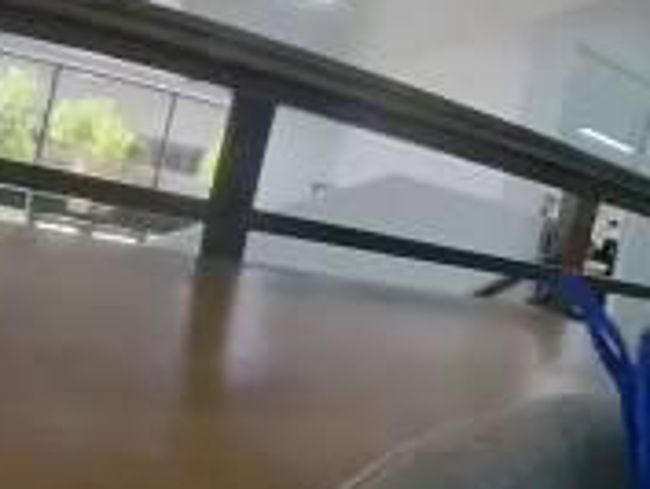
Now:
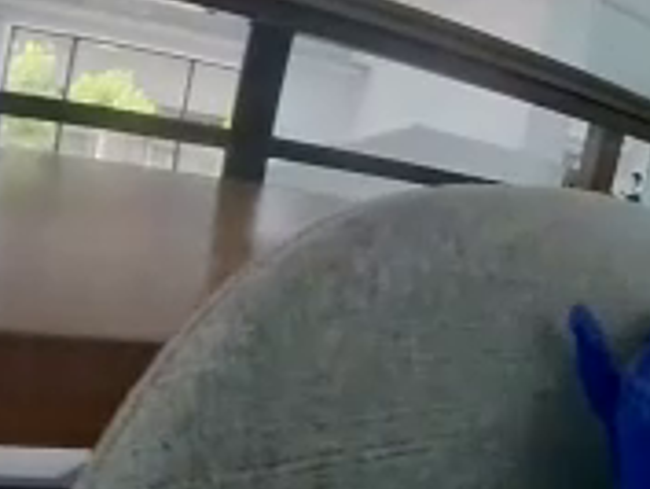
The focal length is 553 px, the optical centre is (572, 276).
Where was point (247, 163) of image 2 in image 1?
[226, 238]
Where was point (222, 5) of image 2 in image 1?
[205, 75]
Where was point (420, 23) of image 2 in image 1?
[403, 97]
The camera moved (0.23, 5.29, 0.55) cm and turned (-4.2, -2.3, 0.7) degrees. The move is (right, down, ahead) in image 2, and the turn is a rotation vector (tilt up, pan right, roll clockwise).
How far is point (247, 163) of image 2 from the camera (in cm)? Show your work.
Match in image 1: (226, 238)
Lens distortion: too large to triangulate
Depth ≈ 66.6 cm
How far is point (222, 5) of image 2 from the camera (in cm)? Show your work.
Match in image 1: (205, 75)
Lens distortion: too large to triangulate
Depth ≈ 60.2 cm
